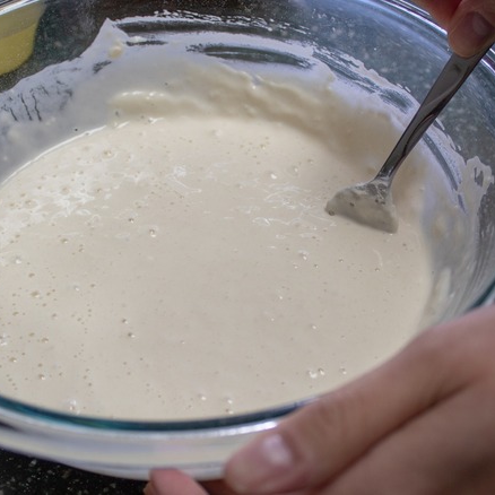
Determine the distance from the metal utensil at (380, 188) to the metal utensil handle at (432, 107). [cm] Roughly is fine. Write numbers in words. Answer: Four centimetres.
